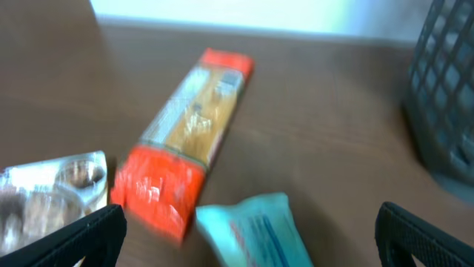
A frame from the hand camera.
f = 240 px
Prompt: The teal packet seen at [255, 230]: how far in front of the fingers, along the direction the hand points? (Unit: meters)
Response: 0.060

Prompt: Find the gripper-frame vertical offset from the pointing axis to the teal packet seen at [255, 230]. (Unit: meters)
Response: 0.073 down

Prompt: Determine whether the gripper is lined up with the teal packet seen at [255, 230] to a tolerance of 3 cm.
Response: nope

